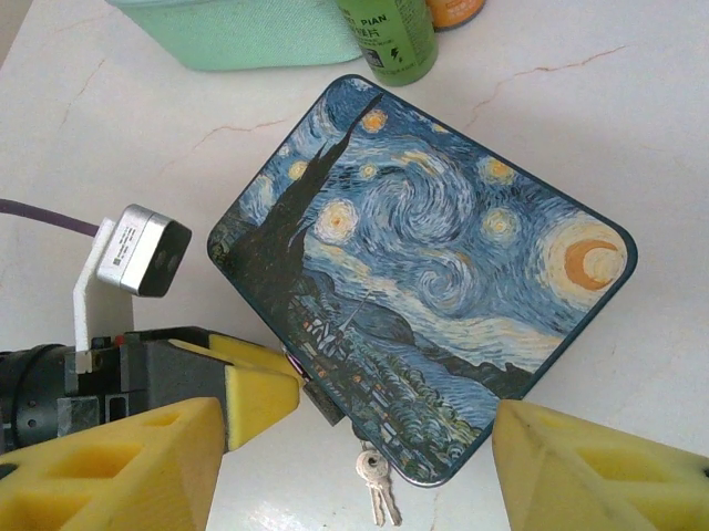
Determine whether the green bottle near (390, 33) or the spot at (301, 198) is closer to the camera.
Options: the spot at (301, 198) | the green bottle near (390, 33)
the spot at (301, 198)

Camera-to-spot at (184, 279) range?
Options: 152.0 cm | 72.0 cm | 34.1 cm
34.1 cm

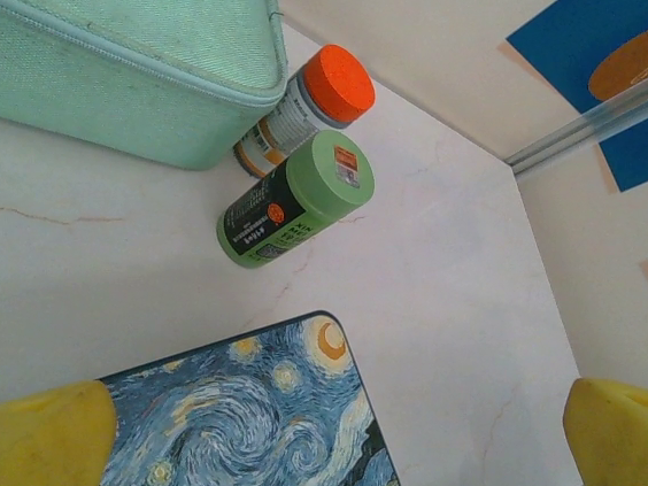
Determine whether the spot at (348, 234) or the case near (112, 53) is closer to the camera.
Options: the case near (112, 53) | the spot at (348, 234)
the case near (112, 53)

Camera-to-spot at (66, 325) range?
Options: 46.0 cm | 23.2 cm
23.2 cm

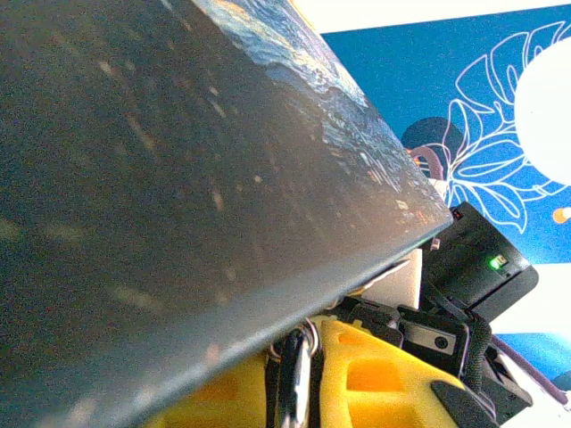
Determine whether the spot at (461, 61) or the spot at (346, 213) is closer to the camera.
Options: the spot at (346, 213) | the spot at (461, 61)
the spot at (346, 213)

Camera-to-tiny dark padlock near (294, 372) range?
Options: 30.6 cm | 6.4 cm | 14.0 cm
6.4 cm

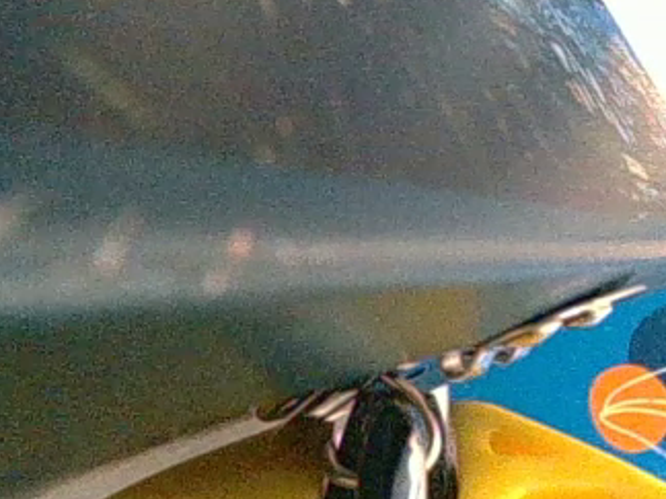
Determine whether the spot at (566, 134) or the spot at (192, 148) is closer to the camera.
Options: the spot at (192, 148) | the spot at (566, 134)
the spot at (192, 148)

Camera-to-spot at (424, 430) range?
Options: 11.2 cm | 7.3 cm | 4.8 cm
7.3 cm

